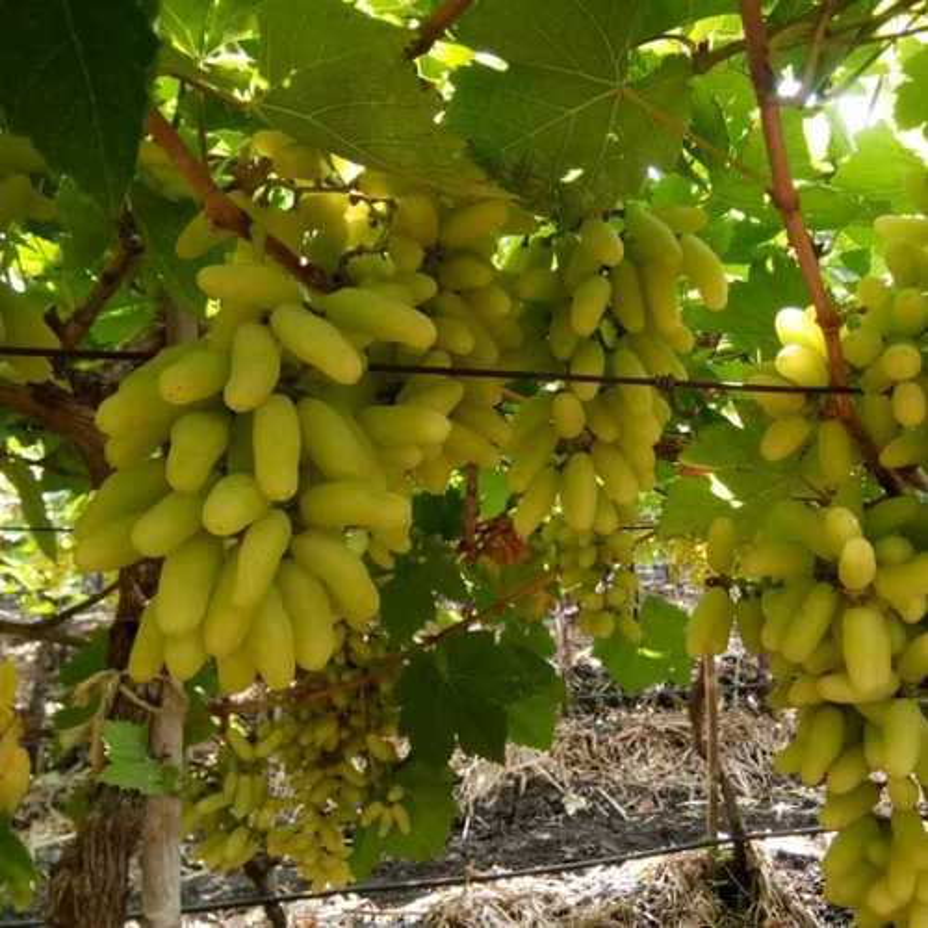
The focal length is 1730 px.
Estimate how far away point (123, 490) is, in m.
0.476
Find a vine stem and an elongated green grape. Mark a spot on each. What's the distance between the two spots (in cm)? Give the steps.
Vine stem: at (225, 205), depth ≈ 52.6 cm
Elongated green grape: at (379, 316), depth ≈ 49.2 cm
Offset in the image plane ≈ 6.1 cm
Depth offset = 52.6 − 49.2 = 3.4 cm
Straight-line distance = √(offset in the image plane² + depth offset²) = √(6.1² + 3.4²) = 7.0 cm
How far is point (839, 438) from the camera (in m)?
0.555
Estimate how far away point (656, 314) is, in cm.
58.3
